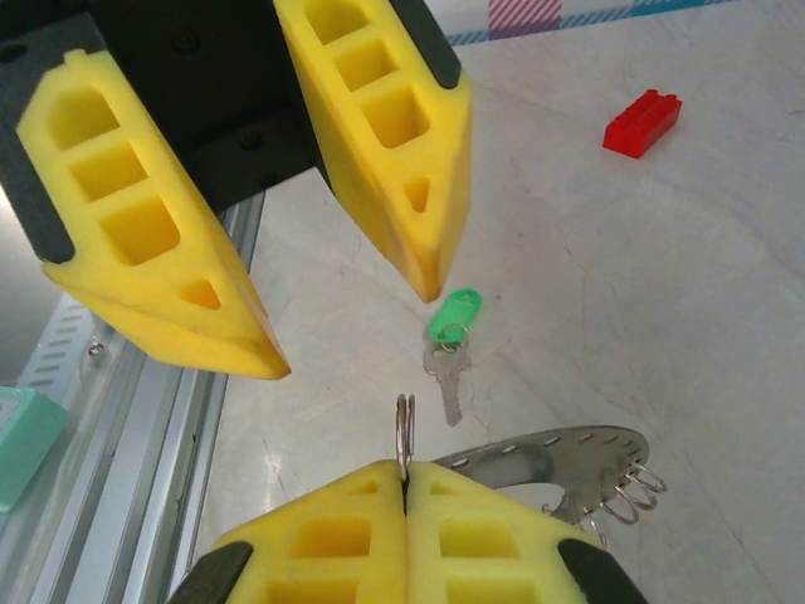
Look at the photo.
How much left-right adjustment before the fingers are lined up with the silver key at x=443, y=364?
right: 2.5 cm
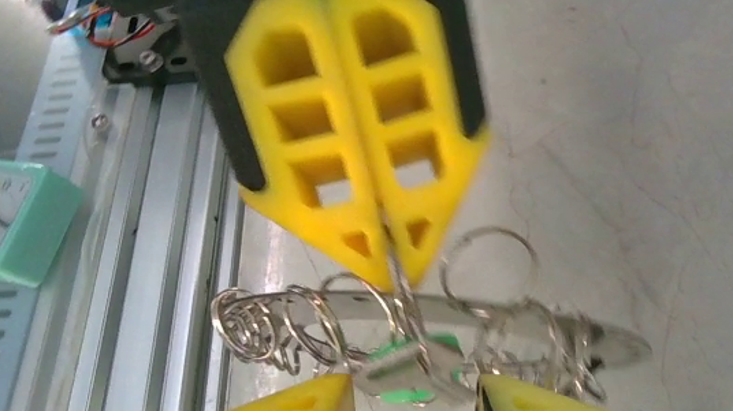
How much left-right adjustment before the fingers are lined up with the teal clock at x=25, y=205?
left: 20.0 cm
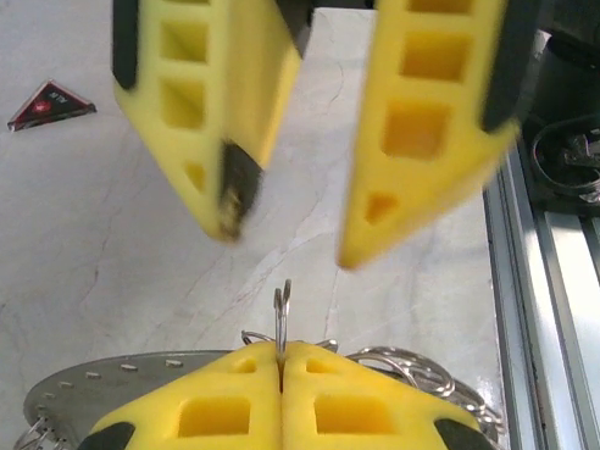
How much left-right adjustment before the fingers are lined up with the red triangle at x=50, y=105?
left: 19.4 cm
